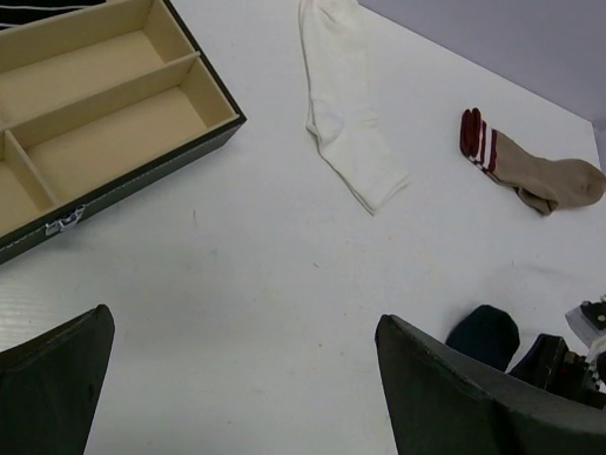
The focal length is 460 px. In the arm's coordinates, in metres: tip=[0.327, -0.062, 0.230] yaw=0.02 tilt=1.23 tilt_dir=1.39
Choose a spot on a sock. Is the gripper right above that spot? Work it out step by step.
Sock: pixel (343, 120)
Spot straight below the gripper: (108, 368)
Gap right in the picture ≈ 0.211 m
Gap up in the picture ≈ 0.271 m
Picture right, in the arm's axes = (cos(yaw), sin(yaw)) = (cos(0.02), sin(0.02)) = (1.000, 0.020)
Picture up, in the arm's axes = (-sin(yaw), cos(yaw)) = (-0.020, 1.000)
Move = gap right · picture right + gap up · picture up = 0.211 · (1.000, 0.020) + 0.271 · (-0.020, 1.000) = (0.206, 0.275) m
Goal = tip + move = (0.327, -0.062) + (0.206, 0.275) = (0.533, 0.213) m
Length of the move = √(0.206² + 0.275²) = 0.344 m
Lined up (within 0.02 m)? 0.344 ≥ 0.02, so no
